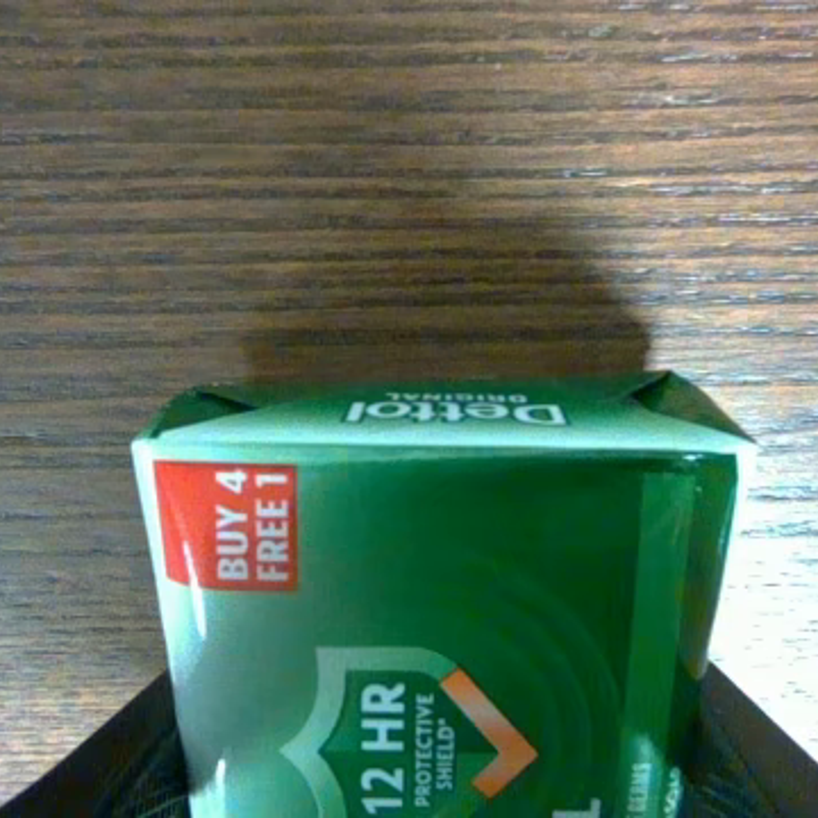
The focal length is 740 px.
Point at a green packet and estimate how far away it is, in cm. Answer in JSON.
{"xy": [444, 544], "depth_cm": 6.5}
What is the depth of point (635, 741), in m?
0.069
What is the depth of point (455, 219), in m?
0.086
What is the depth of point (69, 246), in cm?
8.6
